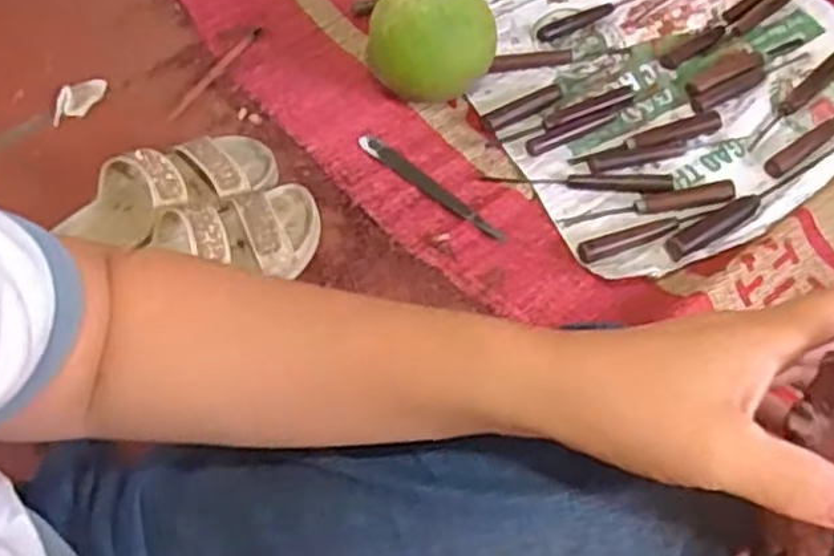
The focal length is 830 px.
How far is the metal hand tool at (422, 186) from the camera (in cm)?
86.4
